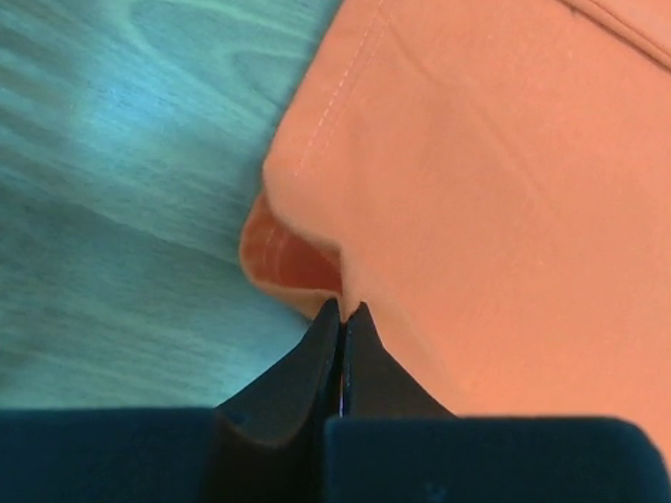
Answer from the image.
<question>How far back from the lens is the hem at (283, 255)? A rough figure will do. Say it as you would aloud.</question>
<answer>Twenty centimetres.</answer>
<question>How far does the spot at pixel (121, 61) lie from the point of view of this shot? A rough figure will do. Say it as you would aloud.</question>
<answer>Eighteen centimetres.</answer>
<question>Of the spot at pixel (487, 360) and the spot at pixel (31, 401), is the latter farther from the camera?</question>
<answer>No.</answer>
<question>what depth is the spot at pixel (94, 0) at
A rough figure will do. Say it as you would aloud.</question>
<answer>Seventeen centimetres.</answer>
